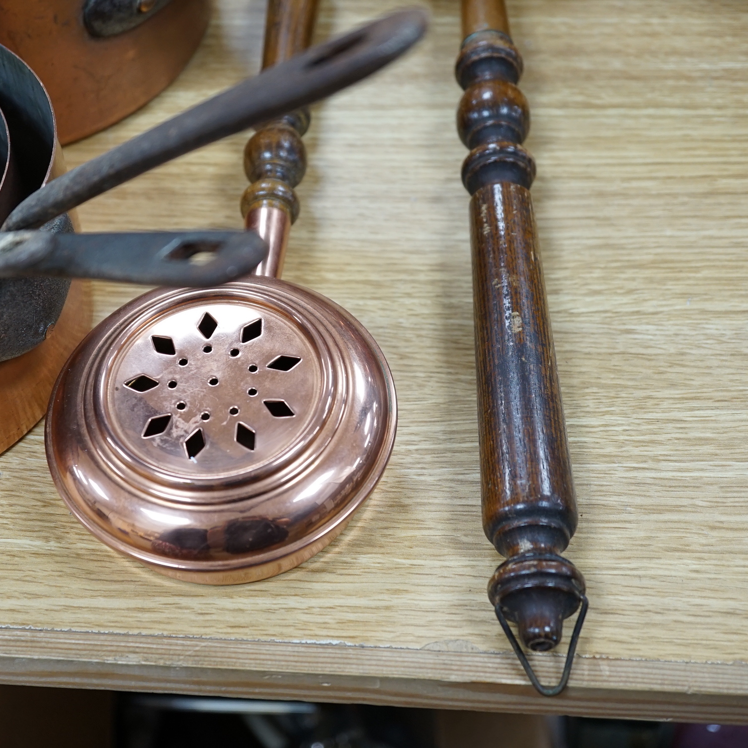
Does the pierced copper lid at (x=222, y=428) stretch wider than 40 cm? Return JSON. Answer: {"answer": false}
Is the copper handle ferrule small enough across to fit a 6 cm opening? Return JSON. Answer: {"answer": true}
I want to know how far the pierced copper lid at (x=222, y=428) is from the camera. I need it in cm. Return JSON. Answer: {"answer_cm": 63.7}
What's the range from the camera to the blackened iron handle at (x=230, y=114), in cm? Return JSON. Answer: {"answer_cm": 53.2}
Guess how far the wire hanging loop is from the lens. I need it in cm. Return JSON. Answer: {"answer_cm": 61.6}
